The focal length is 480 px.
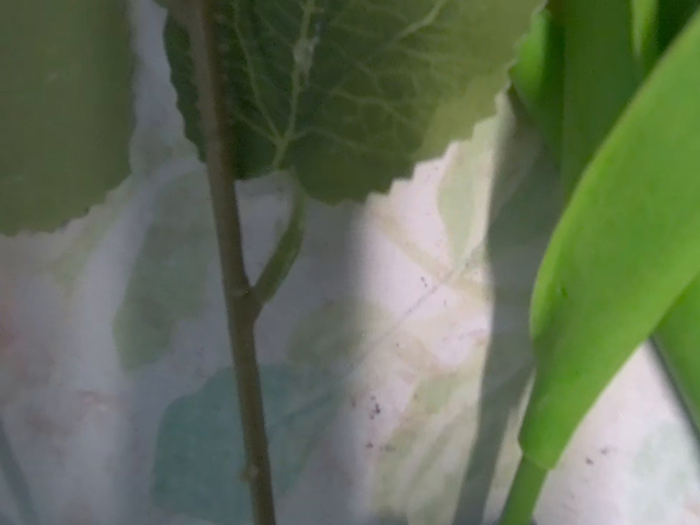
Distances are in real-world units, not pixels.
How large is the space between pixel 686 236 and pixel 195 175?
0.092 meters

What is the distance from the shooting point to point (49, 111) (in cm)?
10.3

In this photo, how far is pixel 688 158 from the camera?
56mm

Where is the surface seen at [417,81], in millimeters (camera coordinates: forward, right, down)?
(74, 11, -26)

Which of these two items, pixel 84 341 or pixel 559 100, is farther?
pixel 84 341

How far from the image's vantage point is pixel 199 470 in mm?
115

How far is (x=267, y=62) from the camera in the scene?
8.3 centimetres

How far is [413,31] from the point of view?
7.2 cm

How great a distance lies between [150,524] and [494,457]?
0.080 m

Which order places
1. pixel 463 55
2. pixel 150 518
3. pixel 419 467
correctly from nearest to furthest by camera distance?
pixel 463 55 < pixel 419 467 < pixel 150 518

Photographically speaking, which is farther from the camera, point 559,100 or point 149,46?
point 149,46

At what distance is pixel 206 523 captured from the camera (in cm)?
11.6

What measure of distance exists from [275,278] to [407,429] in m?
0.039

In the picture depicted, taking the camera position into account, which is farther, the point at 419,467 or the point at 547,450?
the point at 419,467

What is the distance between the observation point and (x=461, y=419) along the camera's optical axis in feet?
0.298

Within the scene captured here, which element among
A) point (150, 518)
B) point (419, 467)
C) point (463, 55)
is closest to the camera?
point (463, 55)

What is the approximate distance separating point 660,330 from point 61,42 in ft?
0.370

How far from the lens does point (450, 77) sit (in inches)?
2.83

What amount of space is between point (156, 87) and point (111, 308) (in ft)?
0.147

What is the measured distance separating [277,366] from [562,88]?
74 mm

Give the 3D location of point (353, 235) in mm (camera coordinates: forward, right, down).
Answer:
(96, 2, -5)

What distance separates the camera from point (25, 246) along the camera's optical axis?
0.127 meters

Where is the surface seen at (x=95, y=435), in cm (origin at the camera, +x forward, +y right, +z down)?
(12.5, -5.4, 3.6)
